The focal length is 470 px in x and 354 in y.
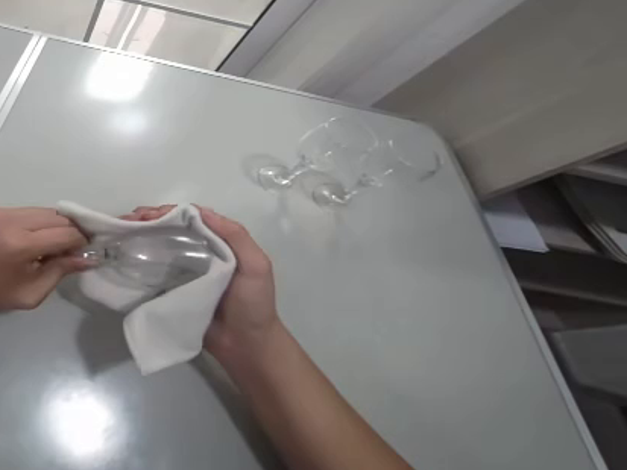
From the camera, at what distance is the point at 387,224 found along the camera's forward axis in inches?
24.64

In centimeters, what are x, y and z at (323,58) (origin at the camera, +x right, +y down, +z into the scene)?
(4.4, -41.2, 87.0)

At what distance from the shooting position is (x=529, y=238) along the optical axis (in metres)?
1.010

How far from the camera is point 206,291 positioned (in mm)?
349

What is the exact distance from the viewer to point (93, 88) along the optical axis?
2.911m

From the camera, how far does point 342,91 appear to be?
85.8cm

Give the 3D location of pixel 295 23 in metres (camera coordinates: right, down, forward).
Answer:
(0.002, -0.545, 0.915)

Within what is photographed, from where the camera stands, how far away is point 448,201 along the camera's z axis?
684 mm

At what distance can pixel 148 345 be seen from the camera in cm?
33.6

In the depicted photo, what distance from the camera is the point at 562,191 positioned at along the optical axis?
3.497 feet

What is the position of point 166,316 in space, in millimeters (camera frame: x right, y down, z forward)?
(-94, 75, 343)

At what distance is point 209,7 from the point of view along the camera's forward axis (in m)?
1.776
